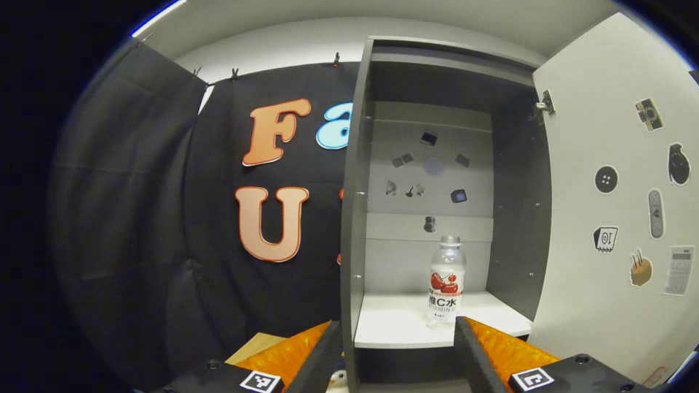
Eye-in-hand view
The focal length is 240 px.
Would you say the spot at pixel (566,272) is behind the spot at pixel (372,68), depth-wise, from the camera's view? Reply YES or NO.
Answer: NO.
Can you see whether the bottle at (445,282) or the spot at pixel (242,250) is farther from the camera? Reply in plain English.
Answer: Of the two, the bottle at (445,282) and the spot at pixel (242,250), the farther is the spot at pixel (242,250).
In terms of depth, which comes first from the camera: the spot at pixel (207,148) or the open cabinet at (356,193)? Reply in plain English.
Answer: Comparing how far the spot at pixel (207,148) and the open cabinet at (356,193) are from the camera, the nearer is the open cabinet at (356,193).
